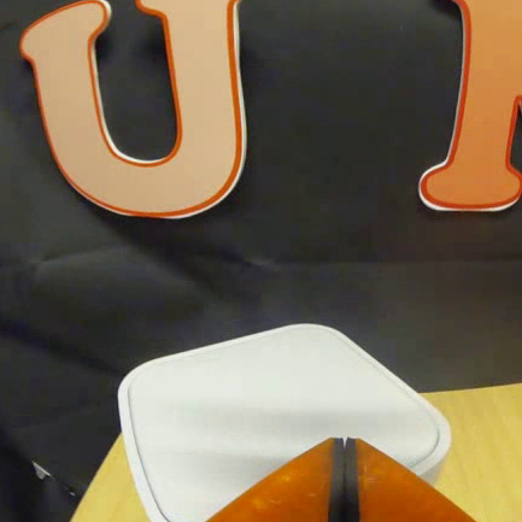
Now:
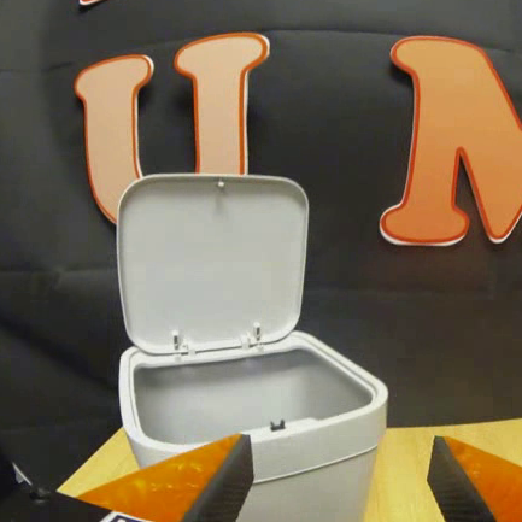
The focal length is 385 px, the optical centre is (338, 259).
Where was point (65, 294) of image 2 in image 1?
[48, 286]
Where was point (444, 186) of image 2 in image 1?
[498, 141]
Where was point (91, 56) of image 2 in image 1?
[37, 10]
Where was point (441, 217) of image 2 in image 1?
[493, 178]
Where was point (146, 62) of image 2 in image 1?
[101, 5]
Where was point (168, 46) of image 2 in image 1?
out of view
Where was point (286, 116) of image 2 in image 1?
[292, 55]
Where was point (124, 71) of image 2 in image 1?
[76, 20]
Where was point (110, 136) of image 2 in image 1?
[67, 98]
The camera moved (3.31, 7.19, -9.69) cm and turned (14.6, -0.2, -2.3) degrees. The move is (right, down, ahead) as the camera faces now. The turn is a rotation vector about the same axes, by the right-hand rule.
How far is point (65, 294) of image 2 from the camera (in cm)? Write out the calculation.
Match in image 1: (48, 286)
Lens distortion: too large to triangulate
Estimated depth ≈ 51.1 cm
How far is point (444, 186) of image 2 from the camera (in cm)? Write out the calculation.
Match in image 1: (498, 141)
Lens distortion: too large to triangulate
Estimated depth ≈ 48.9 cm
